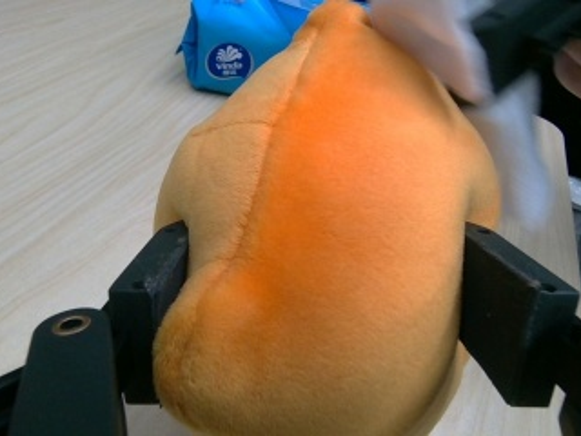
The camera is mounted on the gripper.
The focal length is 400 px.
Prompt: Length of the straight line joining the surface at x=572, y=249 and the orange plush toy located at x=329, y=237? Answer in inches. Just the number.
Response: 10.9

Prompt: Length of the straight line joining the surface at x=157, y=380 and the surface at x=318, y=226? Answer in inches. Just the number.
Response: 1.5

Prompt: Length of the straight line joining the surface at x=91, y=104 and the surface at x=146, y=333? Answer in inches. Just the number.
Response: 10.7

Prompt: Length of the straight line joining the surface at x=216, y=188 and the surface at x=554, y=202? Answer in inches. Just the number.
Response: 12.4

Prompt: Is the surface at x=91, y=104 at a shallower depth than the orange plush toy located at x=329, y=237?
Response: Nope.

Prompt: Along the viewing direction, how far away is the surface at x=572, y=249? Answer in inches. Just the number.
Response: 10.7

